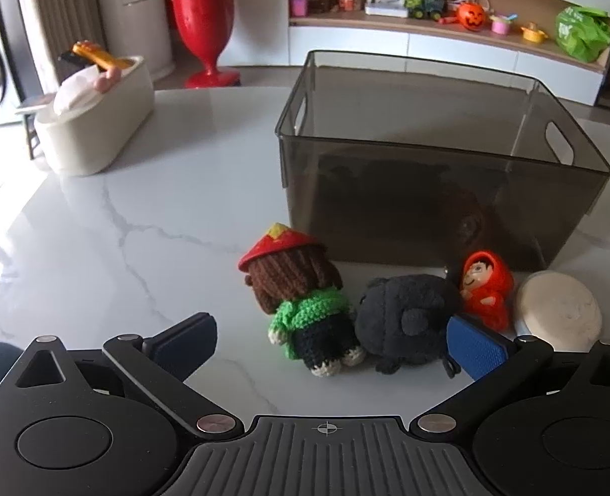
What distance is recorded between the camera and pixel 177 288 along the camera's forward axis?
0.321 meters

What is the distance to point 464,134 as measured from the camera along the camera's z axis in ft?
1.413

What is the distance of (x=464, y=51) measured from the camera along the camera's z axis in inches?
56.25

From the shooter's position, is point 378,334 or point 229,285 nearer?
point 378,334

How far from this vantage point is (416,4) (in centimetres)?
143.1

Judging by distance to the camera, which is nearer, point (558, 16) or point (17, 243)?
point (17, 243)

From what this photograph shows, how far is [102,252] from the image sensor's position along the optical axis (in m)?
0.346

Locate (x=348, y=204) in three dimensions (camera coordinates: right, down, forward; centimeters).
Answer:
(3.4, -3.4, 29.1)

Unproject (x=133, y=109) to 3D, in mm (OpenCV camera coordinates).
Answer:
(-248, -193, 472)

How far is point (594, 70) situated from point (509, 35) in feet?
1.665

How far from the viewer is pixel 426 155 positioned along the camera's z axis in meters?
0.248

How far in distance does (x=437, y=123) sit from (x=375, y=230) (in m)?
0.210

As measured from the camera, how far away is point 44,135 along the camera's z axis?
14.77 inches

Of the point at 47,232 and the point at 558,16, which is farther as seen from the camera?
the point at 558,16

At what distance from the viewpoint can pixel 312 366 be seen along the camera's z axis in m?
0.264

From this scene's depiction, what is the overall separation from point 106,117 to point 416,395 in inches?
18.04

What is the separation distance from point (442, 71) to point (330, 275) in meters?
0.282

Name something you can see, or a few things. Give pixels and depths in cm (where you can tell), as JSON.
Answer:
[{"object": "orange-red hooded figurine", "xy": [486, 290], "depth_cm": 28.5}, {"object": "round cream pouch", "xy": [559, 312], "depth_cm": 27.0}, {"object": "dark grey plush", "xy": [406, 320], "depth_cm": 23.7}, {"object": "smoky see-through bin", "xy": [426, 133]}, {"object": "white tub", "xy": [95, 118], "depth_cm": 38.9}, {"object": "crocheted doll", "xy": [306, 300], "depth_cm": 27.2}]
